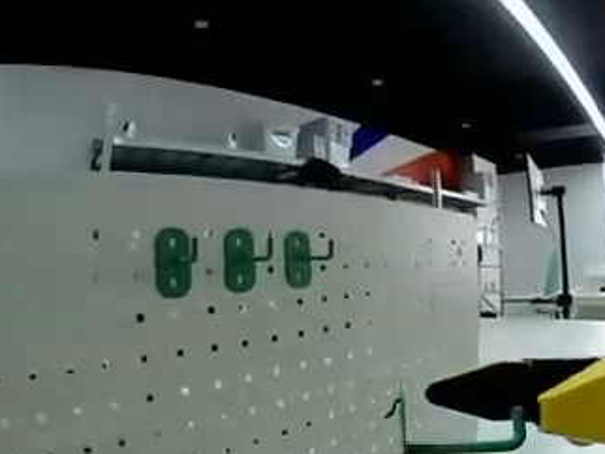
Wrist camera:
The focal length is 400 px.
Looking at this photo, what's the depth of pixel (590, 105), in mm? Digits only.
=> 3028
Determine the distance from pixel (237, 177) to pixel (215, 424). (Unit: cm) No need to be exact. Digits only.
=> 285
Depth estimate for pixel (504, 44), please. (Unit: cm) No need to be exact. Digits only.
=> 276
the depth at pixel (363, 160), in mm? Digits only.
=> 4070
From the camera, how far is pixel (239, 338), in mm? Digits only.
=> 276
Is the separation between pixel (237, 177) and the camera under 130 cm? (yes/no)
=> no
